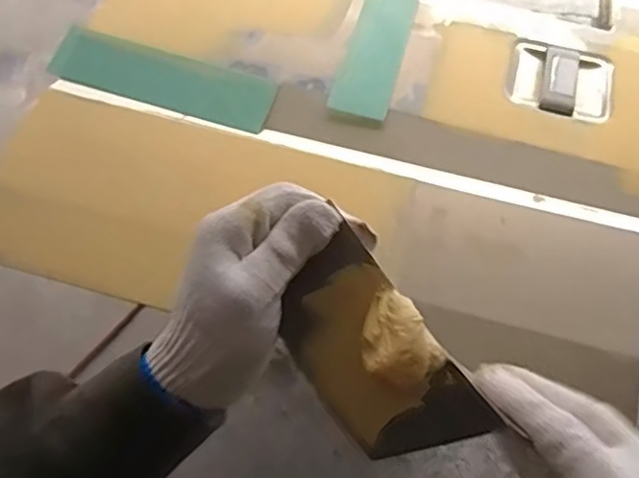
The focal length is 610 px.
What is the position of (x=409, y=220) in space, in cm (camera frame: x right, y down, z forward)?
(14.1, -3.2, 92.0)

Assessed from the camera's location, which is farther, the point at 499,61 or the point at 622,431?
the point at 499,61

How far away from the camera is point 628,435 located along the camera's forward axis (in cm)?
28.5

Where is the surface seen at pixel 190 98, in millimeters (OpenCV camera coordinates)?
(-213, -243, 1035)

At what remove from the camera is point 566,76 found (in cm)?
98.9

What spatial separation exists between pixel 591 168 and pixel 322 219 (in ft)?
2.37

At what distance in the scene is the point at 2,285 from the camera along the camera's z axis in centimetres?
165.1

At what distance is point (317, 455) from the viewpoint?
1466 millimetres

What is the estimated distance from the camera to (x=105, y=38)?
1.06m

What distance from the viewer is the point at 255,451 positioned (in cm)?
153.5

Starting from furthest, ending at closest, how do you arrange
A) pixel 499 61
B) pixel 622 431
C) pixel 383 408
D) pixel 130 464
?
1. pixel 499 61
2. pixel 130 464
3. pixel 383 408
4. pixel 622 431

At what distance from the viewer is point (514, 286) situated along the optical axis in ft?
2.79

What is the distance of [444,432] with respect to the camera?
0.32 meters

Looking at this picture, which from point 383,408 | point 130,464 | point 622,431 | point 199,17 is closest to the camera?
point 622,431

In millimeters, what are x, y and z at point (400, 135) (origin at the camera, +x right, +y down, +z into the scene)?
(136, -173, 977)

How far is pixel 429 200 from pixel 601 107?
339 mm

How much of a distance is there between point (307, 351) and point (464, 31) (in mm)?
879

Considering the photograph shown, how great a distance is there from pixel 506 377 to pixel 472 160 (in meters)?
0.69

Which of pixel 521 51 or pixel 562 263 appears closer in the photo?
pixel 562 263

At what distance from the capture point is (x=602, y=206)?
0.89 meters

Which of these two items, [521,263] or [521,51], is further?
[521,51]

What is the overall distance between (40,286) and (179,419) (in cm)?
144.1

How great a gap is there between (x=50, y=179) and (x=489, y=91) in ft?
2.41
